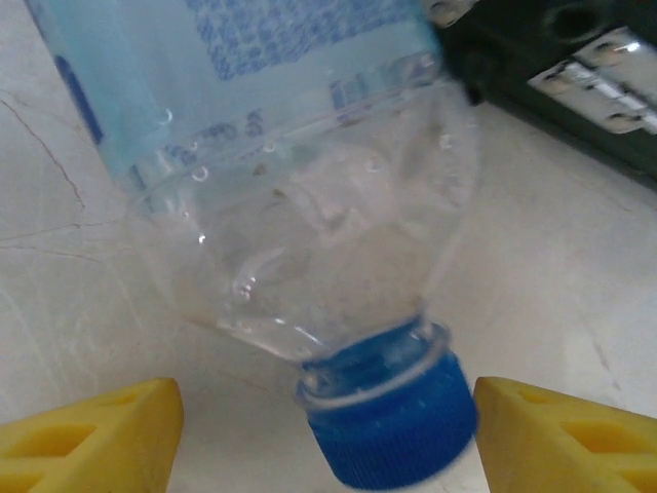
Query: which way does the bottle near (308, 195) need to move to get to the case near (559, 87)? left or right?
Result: right
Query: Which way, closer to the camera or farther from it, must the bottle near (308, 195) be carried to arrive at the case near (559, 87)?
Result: farther
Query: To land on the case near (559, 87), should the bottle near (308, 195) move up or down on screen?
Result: up
